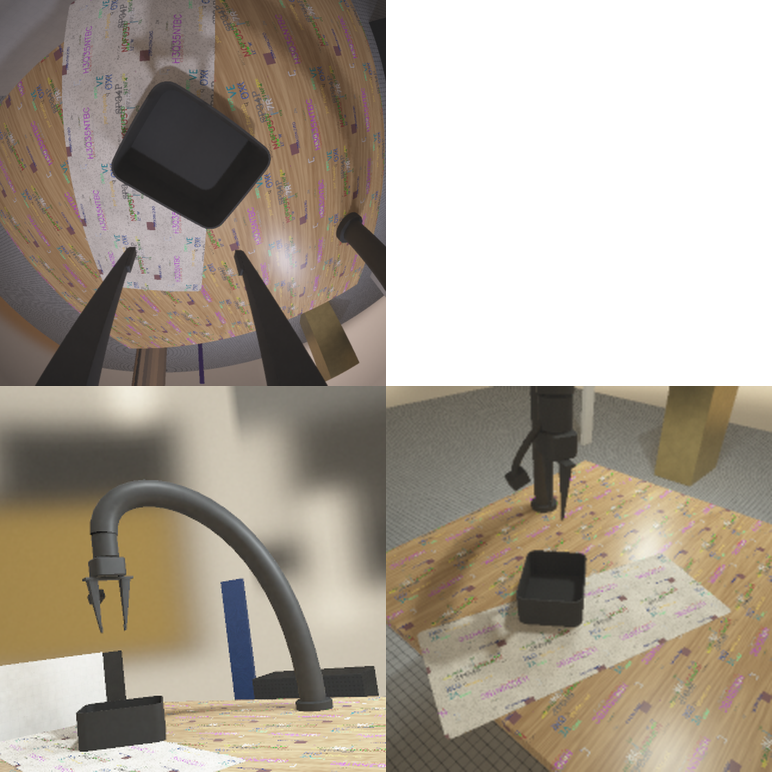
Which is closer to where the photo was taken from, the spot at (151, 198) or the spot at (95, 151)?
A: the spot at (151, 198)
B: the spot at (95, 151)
A
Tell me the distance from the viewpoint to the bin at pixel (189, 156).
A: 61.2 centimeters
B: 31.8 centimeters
B
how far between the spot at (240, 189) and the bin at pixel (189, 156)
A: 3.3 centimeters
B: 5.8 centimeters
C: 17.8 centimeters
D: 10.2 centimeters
D
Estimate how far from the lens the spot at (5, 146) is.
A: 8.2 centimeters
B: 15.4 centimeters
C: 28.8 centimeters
C
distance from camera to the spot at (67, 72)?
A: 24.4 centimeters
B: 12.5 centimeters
A
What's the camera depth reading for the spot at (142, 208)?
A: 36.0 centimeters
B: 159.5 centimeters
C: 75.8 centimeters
A
